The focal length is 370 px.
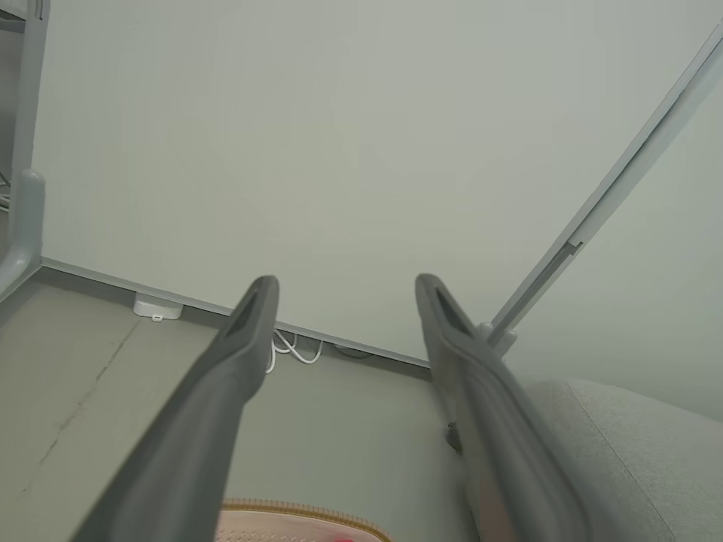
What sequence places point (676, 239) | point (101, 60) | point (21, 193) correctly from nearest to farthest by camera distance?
point (101, 60) < point (21, 193) < point (676, 239)

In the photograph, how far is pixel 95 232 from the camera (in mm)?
664

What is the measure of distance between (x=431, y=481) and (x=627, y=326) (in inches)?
25.86

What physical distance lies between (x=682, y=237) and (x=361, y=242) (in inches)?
29.08

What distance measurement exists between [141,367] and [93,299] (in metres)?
0.203

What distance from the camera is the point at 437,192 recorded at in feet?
2.301

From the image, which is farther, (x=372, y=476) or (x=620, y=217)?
(x=620, y=217)

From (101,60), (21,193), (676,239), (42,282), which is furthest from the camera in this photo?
(676,239)

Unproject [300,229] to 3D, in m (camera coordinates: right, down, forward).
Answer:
(-0.118, -0.080, 0.710)

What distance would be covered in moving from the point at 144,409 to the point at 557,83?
35.39 inches

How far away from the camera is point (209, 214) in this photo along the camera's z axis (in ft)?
2.204

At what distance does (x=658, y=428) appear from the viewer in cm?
55.0

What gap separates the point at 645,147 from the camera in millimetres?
705

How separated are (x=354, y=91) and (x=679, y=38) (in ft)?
1.878

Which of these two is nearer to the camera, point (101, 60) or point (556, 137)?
point (101, 60)

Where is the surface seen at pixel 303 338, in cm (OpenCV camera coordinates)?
(-14.5, 17.0, 93.9)

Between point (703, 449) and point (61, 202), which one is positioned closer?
point (703, 449)

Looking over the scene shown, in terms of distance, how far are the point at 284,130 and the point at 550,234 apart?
0.583 metres

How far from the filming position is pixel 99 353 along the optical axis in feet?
2.164

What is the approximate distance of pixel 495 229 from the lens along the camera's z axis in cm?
76.1

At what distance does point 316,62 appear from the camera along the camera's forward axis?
0.561 m

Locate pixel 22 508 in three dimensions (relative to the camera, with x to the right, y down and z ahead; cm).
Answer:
(-42.6, 30.0, 44.1)

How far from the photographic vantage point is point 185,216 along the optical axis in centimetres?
66.8
